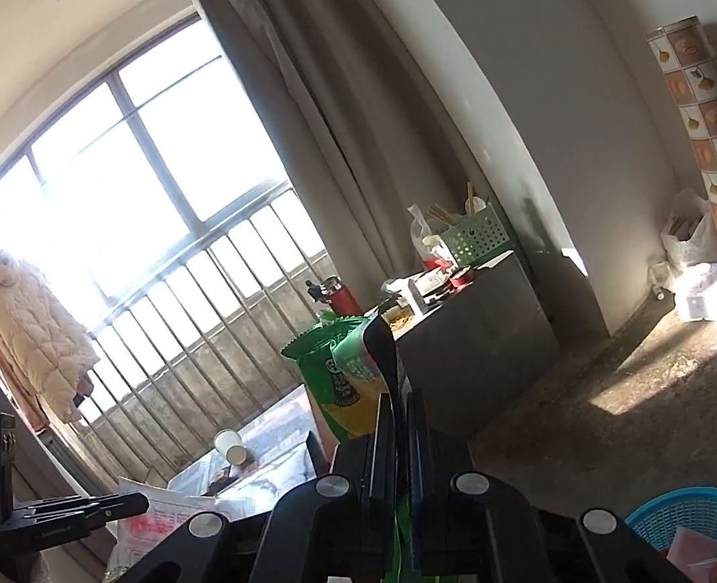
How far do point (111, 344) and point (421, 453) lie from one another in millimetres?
2577

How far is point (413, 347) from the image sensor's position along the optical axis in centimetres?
107.5

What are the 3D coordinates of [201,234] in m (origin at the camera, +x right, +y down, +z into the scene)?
(-0.932, -0.339, 2.289)

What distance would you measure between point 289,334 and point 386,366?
230.5 cm

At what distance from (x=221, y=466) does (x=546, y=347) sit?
3.261 ft

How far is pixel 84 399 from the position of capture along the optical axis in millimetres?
1842

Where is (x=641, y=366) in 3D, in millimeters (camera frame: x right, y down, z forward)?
(773, 204, 919)

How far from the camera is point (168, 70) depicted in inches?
83.85

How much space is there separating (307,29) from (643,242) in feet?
4.289

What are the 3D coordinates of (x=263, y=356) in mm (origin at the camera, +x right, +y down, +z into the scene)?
(-560, 379, 2356)

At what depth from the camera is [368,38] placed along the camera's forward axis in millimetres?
1183

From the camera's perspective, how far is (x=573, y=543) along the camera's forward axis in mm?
59

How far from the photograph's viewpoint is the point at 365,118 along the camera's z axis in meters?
1.232

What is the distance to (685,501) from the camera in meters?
0.396

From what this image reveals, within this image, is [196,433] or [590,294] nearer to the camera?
[590,294]

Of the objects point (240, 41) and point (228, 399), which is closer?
point (240, 41)

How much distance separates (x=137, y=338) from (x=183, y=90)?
150.7 centimetres

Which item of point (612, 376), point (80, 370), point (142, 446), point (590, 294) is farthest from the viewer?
point (142, 446)

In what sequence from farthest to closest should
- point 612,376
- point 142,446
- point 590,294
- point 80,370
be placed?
point 142,446 → point 80,370 → point 590,294 → point 612,376

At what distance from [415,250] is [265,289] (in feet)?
3.915

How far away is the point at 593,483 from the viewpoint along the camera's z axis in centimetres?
72.5

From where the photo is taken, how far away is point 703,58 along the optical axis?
628 millimetres

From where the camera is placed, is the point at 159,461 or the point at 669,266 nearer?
the point at 669,266
